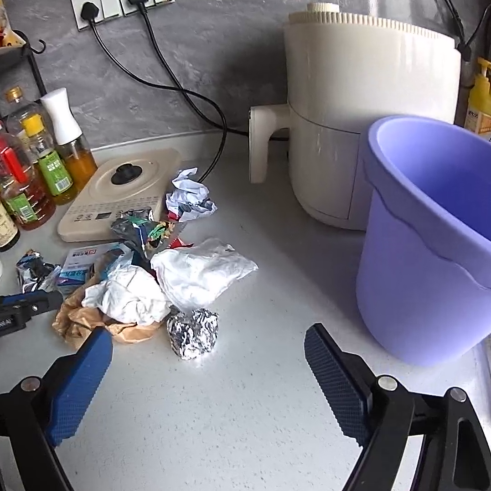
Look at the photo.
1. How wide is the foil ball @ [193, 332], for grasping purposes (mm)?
43mm.
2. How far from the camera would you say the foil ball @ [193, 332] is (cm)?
23.1cm.
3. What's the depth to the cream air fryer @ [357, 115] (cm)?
21.4cm.
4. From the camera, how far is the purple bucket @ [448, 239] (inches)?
3.8in.
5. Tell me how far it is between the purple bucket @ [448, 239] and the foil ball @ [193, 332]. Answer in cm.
19.9cm.
